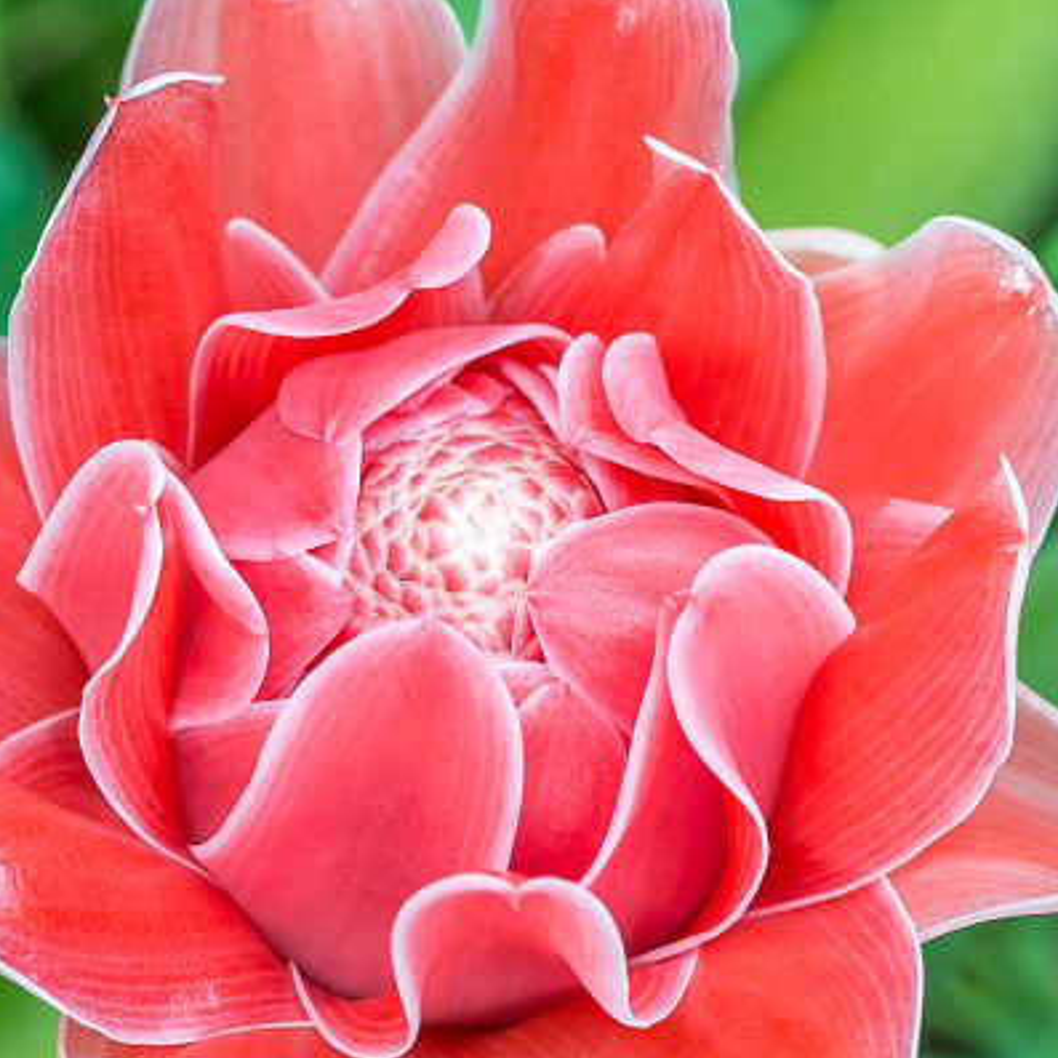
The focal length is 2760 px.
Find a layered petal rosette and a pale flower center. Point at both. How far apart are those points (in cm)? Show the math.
Layered petal rosette: at (441, 608), depth ≈ 27.8 cm
Pale flower center: at (462, 523), depth ≈ 28.1 cm
Offset in the image plane ≈ 0.9 cm
Depth offset = 28.1 - 27.8 = 0.3 cm
Straight-line distance = sqrt(offset in the image plane^2 + depth offset^2) = sqrt(0.9^2 + 0.3^2) = 0.9 cm
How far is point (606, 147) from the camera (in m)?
0.294
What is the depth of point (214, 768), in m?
0.275
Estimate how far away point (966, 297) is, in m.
0.283
